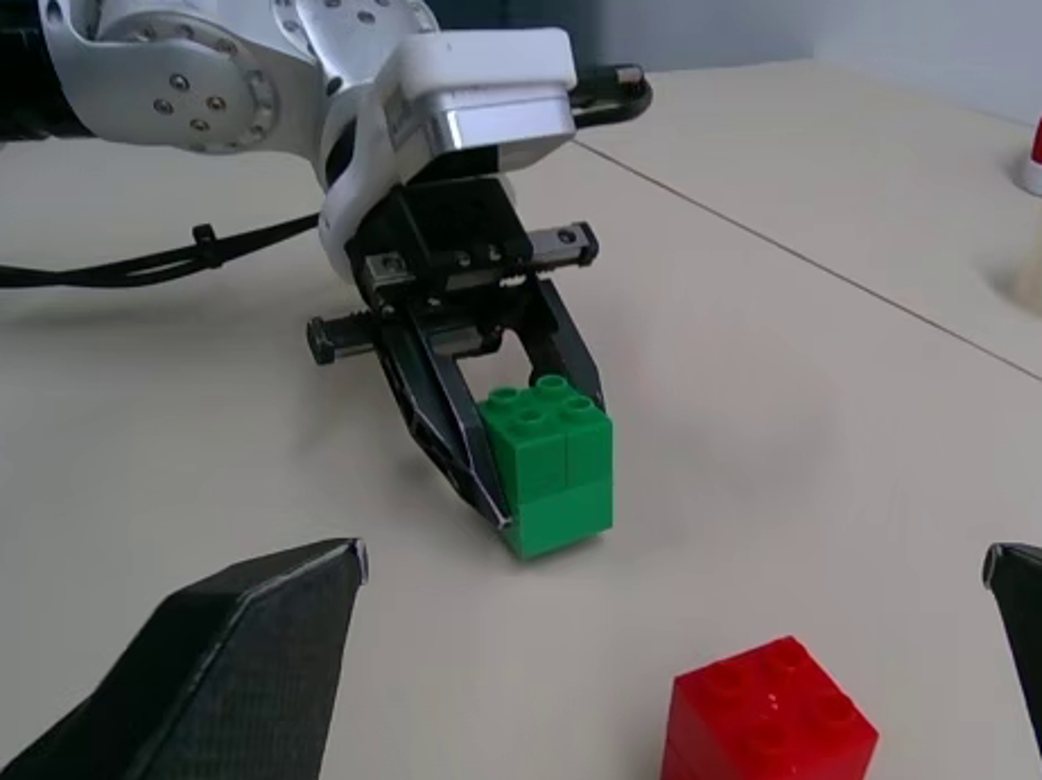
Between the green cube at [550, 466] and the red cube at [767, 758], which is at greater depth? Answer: the green cube
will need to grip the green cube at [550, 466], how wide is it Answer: about 0.033 metres
